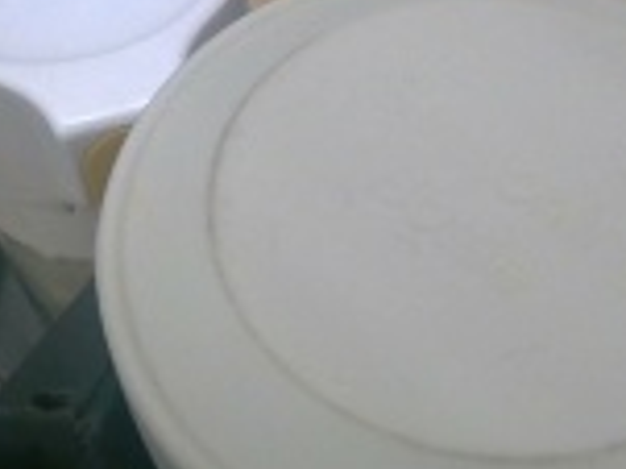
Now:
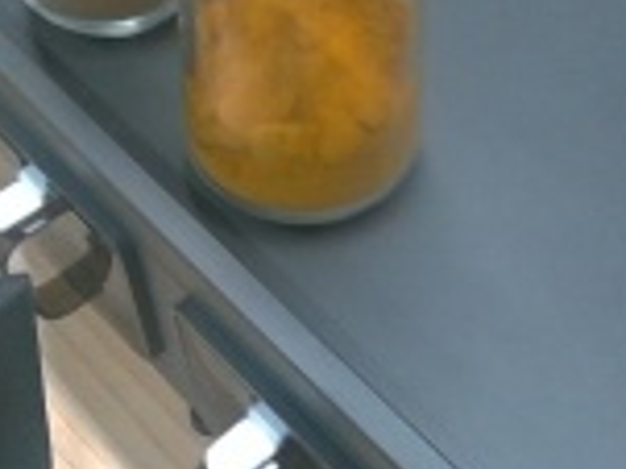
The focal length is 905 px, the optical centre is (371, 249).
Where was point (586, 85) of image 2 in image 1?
out of view
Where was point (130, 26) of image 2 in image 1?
hidden
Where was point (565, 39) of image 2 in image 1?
out of view
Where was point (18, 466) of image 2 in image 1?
on the gripper
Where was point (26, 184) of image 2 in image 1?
out of view
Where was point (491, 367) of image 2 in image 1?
out of view
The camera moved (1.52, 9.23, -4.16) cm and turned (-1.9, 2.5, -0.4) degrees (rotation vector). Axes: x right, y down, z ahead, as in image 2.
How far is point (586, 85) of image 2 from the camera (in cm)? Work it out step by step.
Match in image 1: out of view, so can't triangulate
Depth by eye ~ 26.7 cm
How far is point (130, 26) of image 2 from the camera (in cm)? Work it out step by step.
Match in image 1: hidden, so can't triangulate
Depth by eye ~ 25.6 cm
